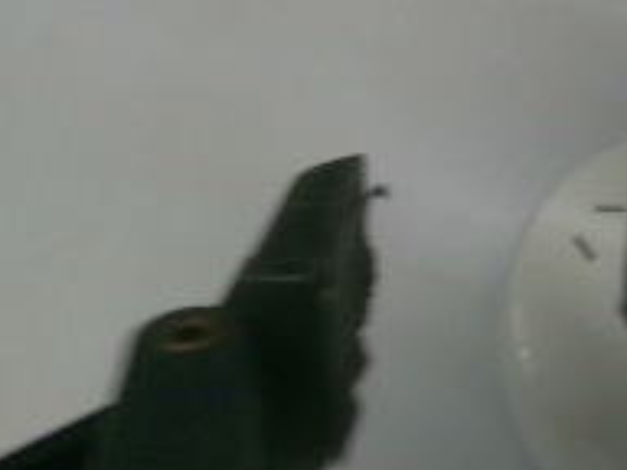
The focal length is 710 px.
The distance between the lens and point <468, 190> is 22.1 cm.
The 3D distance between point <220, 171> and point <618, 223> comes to 13.2 cm.
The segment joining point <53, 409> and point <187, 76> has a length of 12.9 cm.
